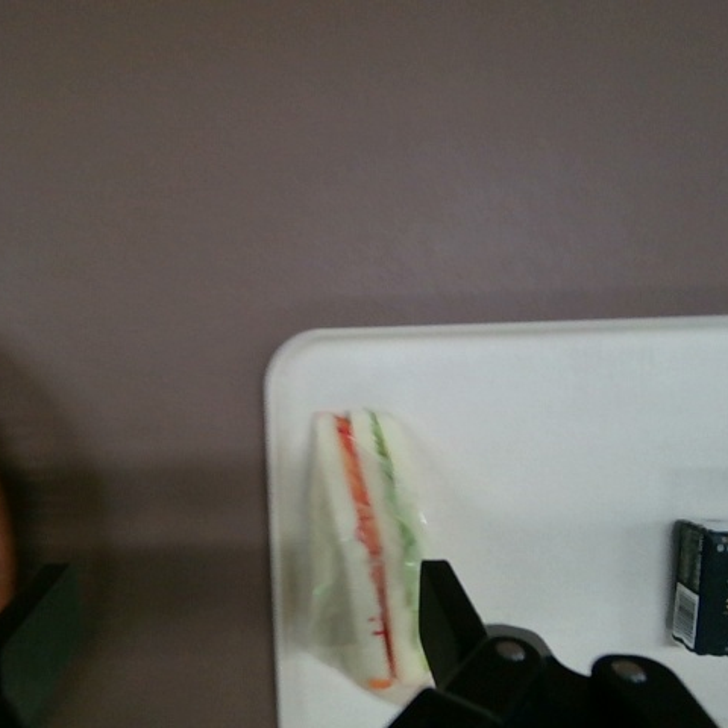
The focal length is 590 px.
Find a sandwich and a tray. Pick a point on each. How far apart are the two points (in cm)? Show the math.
Sandwich: pixel (367, 554), depth ≈ 32.1 cm
Tray: pixel (564, 410), depth ≈ 35.1 cm
Offset across the image ≈ 14.2 cm
Depth offset = 35.1 - 32.1 = 3.0 cm
Total distance = √(offset across the image² + depth offset²) = √(14.2² + 3.0²) = 14.5 cm
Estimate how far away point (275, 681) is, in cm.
35.8
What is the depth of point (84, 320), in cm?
35.1
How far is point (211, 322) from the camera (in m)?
0.352
